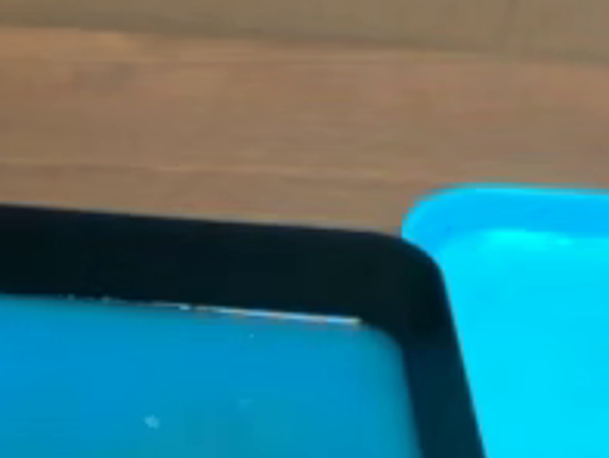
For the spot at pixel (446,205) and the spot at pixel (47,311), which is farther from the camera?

the spot at pixel (446,205)

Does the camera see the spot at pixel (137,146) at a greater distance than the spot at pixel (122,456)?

yes

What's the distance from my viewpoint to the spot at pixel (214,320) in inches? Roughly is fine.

15 in

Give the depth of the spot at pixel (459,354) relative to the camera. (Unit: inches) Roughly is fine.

13 in

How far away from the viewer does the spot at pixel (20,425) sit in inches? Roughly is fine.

13 in

